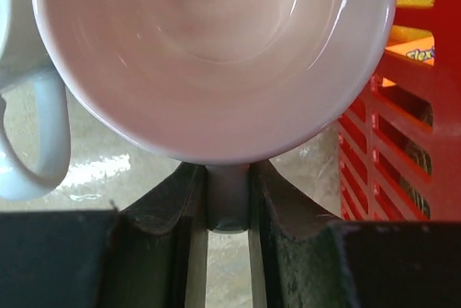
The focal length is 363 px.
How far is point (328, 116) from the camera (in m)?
0.095
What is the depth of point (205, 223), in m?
0.103
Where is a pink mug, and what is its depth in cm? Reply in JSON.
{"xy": [207, 20], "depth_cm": 12.8}
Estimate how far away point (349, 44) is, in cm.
10.1
